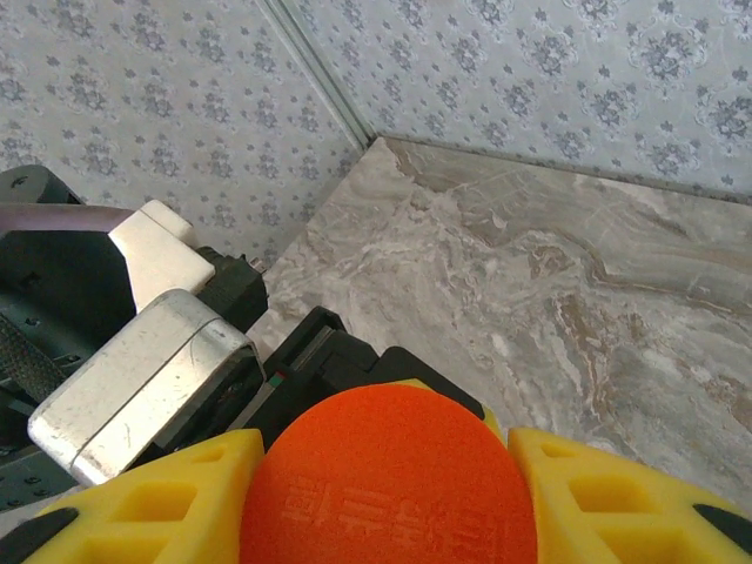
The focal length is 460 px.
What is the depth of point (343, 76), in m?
0.798
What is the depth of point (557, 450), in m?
0.081
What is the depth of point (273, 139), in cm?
79.6
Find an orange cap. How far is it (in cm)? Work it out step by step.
Position in the image: (388, 475)
Endpoints: (255, 474), (521, 474)
Span in pixels = 521 − 255 = 266 px
Physical span ≈ 4.5 cm
Depth = focal length × physical span ÷ span in pixels = 460 × 4.5 ÷ 266 = 7.8 cm
